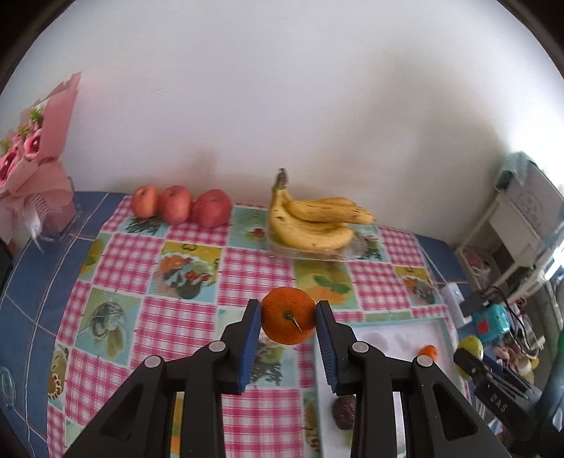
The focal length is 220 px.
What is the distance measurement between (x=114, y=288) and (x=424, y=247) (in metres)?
0.76

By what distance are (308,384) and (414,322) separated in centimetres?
22.9

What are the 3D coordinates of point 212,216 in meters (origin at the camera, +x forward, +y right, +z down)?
(0.400, -0.131, -0.025)

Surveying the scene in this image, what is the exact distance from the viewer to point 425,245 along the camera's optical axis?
54.7cm

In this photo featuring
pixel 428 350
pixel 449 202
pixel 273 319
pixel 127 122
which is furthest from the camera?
pixel 449 202

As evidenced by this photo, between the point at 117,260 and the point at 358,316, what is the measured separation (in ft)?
1.49

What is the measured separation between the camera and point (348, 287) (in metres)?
0.38

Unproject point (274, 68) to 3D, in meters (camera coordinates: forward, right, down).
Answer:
(0.312, -0.014, -0.288)

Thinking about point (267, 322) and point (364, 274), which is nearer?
point (267, 322)

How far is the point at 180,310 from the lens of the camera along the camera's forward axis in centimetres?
29.2

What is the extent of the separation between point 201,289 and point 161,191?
0.29 m

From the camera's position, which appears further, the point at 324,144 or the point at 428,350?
the point at 324,144

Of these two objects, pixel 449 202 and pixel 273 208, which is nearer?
pixel 273 208

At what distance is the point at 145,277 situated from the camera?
0.31 m

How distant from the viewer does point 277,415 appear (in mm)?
210

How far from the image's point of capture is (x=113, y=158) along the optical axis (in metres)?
0.39

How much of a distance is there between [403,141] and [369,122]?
9.5cm

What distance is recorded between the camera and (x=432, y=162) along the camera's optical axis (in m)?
0.42

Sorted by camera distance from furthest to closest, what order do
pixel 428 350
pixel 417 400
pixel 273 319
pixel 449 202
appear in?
pixel 449 202 > pixel 428 350 > pixel 273 319 > pixel 417 400

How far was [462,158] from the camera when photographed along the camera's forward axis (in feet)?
1.33

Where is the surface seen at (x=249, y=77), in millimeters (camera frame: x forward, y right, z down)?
(321, -58, -277)

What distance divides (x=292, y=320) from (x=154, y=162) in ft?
1.56

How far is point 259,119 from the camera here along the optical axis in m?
0.38
